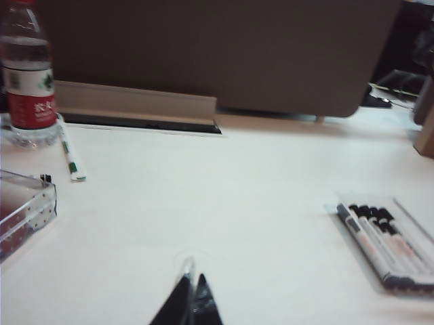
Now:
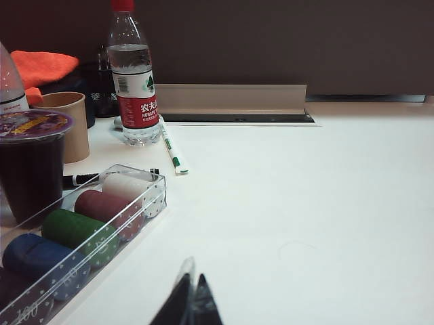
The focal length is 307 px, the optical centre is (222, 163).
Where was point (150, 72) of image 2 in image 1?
[48, 70]
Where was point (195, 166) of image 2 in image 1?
[94, 172]
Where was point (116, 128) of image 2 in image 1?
[5, 126]
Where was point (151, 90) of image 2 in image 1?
[48, 89]
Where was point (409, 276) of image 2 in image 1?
[284, 277]
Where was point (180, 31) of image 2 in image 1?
[88, 28]
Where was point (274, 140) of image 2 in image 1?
[181, 149]
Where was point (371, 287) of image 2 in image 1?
[252, 289]
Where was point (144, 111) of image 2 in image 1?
[37, 110]
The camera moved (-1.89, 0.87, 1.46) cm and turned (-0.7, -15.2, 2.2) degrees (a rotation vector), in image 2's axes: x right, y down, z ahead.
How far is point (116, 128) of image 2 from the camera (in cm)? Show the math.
Same point in image 1: (5, 126)
Lens distortion: small
Without the rotation = (5, 126) rotated by (0.7, 15.2, -2.2) degrees = (109, 133)
Parallax in x = 109 - 116 = -7 px, too small to triangulate
Estimated depth: about 60.5 cm
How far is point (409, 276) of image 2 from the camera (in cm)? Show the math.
Same point in image 1: (284, 277)
Lens distortion: small
Without the rotation = (284, 277) rotated by (0.7, 15.2, -2.2) degrees = (380, 279)
Parallax in x = 380 - 409 = -29 px
Pixels from centre = 380 - 222 = 158 px
Depth = (focal length * move right - pixels from centre * move ahead) / parallax = (307 * (-1.89) - 158 * 1.46) / (-29) = (-580.23 - 230.68) / (-29) = -810.91 / (-29) = 28.0 cm
